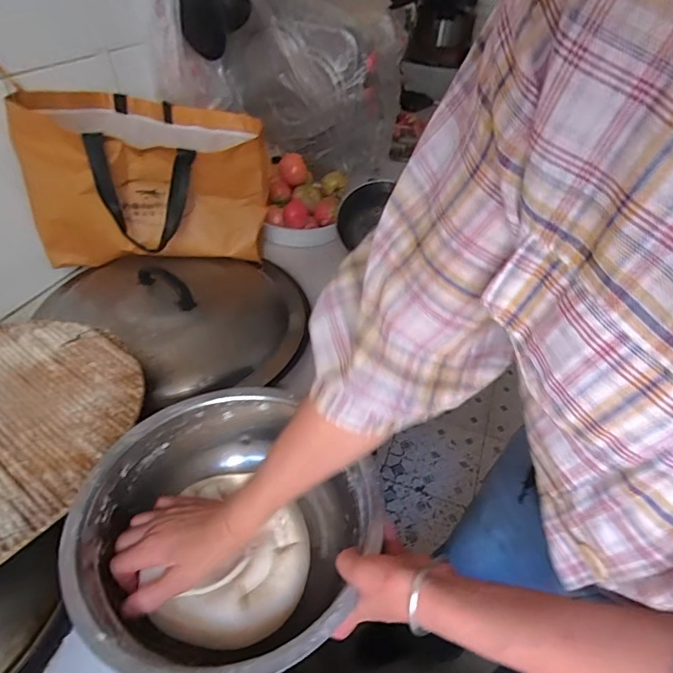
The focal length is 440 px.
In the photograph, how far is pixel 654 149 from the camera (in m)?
0.148

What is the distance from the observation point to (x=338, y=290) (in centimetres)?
29.7

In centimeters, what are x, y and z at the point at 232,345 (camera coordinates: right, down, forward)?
(-15.2, 1.6, 65.7)

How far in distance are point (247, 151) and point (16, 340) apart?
1.343 ft

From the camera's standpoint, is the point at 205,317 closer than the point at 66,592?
No

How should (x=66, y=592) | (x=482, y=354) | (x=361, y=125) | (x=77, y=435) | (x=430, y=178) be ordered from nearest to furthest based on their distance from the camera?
1. (x=430, y=178)
2. (x=482, y=354)
3. (x=66, y=592)
4. (x=77, y=435)
5. (x=361, y=125)

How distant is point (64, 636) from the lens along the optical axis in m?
0.417

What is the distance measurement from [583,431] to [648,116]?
0.126m

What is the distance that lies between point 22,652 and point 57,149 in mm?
615

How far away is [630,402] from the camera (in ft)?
0.555

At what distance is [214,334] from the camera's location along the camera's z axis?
65.7cm

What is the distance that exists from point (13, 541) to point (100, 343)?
0.885 feet

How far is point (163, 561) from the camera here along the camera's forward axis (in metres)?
0.386

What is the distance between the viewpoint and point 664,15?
0.139 meters

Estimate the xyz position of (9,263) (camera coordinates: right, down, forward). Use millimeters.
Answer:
(-496, -108, 709)

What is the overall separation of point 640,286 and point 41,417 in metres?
0.570

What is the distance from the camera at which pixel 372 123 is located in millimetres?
1077

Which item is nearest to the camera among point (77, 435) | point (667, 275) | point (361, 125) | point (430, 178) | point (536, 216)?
point (667, 275)

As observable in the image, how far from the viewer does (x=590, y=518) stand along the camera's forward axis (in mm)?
224

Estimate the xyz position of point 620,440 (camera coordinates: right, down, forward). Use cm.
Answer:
(12.2, 4.5, 17.7)

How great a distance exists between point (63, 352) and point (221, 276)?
0.272 metres

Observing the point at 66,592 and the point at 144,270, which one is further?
the point at 144,270

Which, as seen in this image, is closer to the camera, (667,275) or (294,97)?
(667,275)
